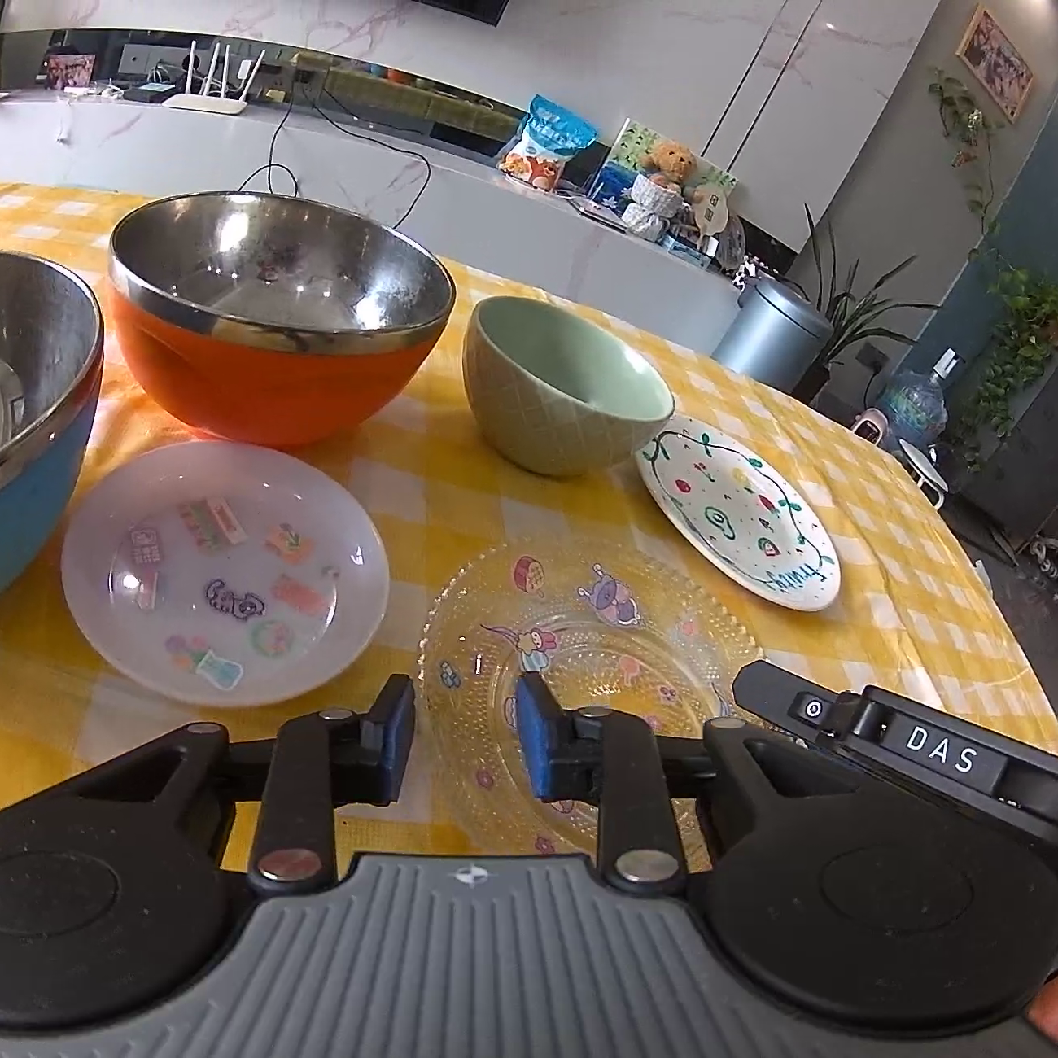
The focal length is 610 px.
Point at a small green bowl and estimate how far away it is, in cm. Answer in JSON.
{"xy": [564, 398], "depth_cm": 20.6}
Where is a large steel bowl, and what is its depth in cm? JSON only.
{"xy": [279, 351], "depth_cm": 14.9}
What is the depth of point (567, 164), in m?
1.364
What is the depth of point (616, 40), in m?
1.083
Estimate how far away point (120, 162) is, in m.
0.988
